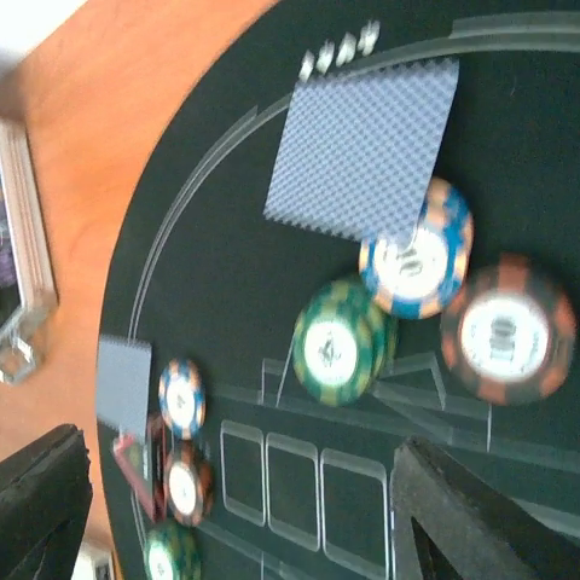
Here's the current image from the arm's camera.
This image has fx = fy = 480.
The forward offset of the green chip seen at <173, 558> from the gripper's fingertips along the gripper's pointing direction is 11.3 cm.
In the wrist camera view, aligning the jaws with the green chip seen at <173, 558> takes a move of 4.3 cm left and 19.7 cm down.
